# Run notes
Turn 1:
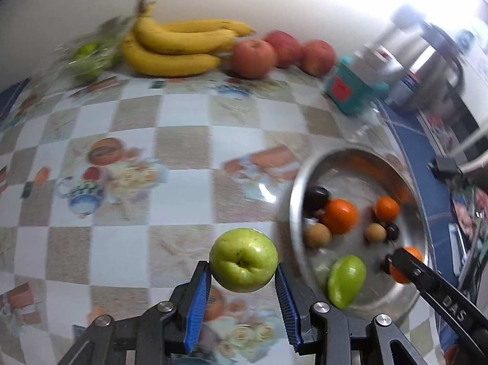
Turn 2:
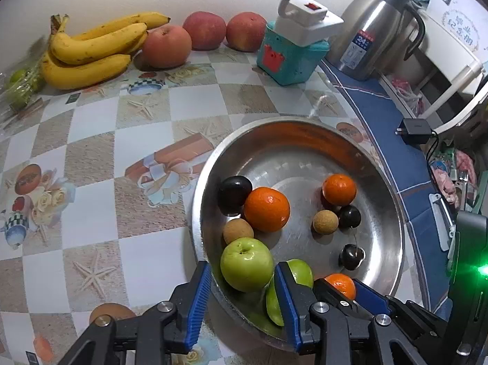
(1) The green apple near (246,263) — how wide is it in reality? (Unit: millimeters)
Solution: approx. 40 mm
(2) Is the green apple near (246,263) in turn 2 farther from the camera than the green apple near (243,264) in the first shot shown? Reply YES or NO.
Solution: YES
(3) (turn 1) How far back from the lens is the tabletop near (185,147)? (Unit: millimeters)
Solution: approx. 230 mm
